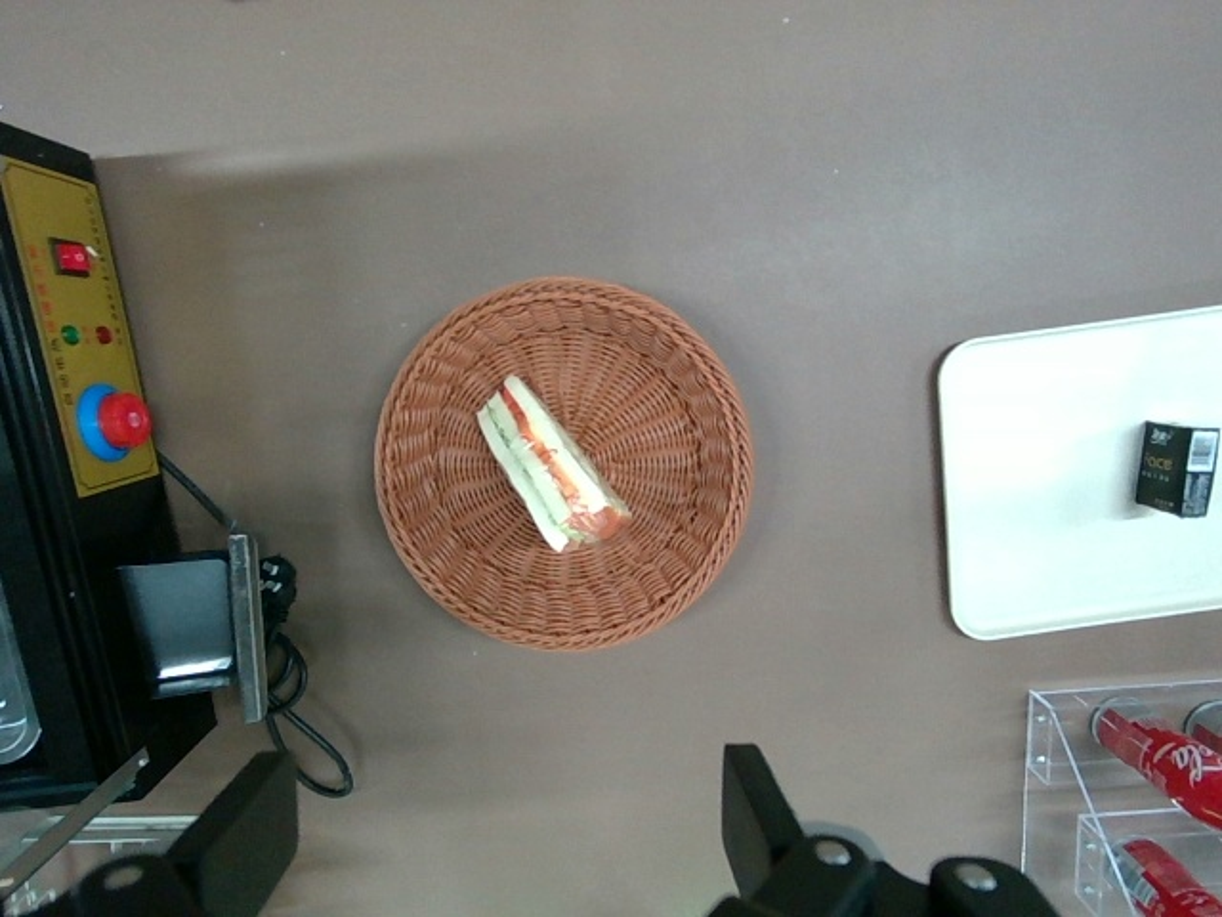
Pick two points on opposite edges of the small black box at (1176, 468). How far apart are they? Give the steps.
Physical size ≈ 7.1 cm
Edge pixels: (1170, 513), (1183, 426)
Size in pixels = √((1183 - 1170)² + (513 - 426)²) = 88 px
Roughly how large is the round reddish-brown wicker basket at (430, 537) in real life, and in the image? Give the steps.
Physical size ≈ 29.3 cm
Edge pixels: (375, 464), (753, 464)
Size in pixels = 753 - 375 = 378 px
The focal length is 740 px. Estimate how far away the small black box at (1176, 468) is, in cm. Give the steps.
Depth = focal length · physical size / size in pixels = 740 · 7.1 / 88 = 59.7 cm
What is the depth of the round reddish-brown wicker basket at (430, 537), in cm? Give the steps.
Depth = focal length · physical size / size in pixels = 740 · 29.3 / 378 = 57.4 cm
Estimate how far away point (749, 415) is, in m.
0.62
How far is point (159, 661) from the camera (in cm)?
56.6
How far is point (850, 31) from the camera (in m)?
0.57
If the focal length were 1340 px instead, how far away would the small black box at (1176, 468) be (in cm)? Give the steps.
Depth = focal length · physical size / size in pixels = 1340 · 7.1 / 88 = 108.1 cm
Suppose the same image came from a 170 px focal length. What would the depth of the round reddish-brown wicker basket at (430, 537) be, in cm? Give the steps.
Depth = focal length · physical size / size in pixels = 170 · 29.3 / 378 = 13.2 cm
